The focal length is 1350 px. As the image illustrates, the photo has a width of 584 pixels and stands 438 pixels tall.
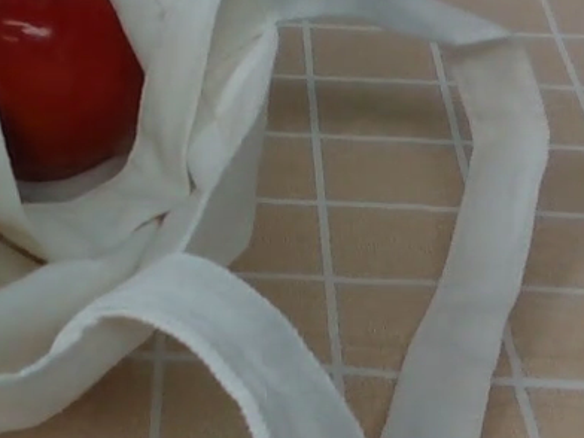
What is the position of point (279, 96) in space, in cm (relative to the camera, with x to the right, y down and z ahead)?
(-0.5, -4.6, 50.4)

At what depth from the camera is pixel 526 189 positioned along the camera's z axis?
43.2cm

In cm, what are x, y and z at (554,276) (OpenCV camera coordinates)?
(8.0, 1.8, 43.2)

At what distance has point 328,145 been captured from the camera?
0.48 meters

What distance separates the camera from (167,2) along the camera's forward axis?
1.256ft

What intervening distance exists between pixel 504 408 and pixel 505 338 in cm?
2.9

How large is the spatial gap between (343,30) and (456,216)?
13.4 cm

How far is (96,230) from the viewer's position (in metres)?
0.39

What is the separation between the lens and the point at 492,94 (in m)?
0.45

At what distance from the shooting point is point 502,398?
384 millimetres

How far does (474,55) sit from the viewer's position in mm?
438

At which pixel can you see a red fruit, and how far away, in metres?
(54,63), 0.385 metres

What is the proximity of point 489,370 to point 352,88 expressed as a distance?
16.1cm

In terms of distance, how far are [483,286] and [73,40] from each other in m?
0.14

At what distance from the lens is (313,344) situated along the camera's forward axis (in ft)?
1.29
